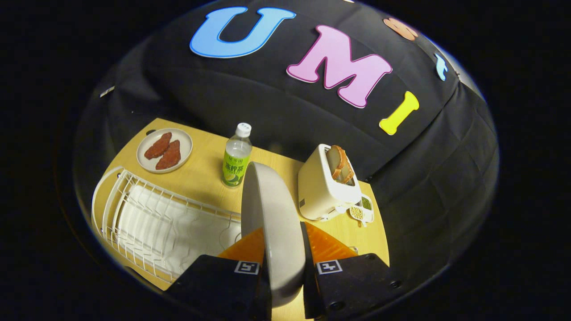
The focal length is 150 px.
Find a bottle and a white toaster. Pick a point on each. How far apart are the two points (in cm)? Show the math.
Bottle: pixel (236, 156), depth ≈ 28.3 cm
White toaster: pixel (325, 183), depth ≈ 32.2 cm
Gap in the image plane ≈ 20.1 cm
Depth gap = 32.2 - 28.3 = 3.9 cm
Straight-line distance = √(gap in the image plane² + depth gap²) = √(20.1² + 3.9²) = 20.5 cm
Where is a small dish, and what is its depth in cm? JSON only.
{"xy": [362, 208], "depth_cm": 49.4}
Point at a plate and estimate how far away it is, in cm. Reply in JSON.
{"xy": [272, 223], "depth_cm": 9.8}
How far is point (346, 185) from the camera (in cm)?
33.0
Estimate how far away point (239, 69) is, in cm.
34.6
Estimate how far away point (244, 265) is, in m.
0.06
